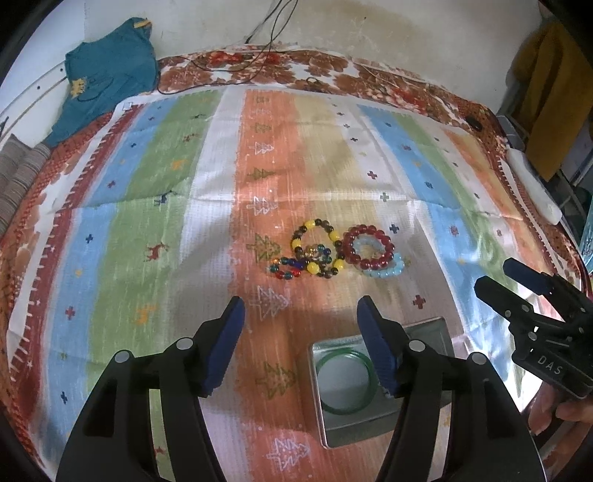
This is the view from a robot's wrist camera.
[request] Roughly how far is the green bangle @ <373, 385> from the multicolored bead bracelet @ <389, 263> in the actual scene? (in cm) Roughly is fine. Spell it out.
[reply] sixteen centimetres
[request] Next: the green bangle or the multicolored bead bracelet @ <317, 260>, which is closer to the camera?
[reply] the green bangle
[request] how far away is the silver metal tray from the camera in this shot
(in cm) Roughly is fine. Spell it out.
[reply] eighteen centimetres
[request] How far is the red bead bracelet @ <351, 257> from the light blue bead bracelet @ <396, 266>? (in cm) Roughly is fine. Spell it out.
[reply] seven centimetres
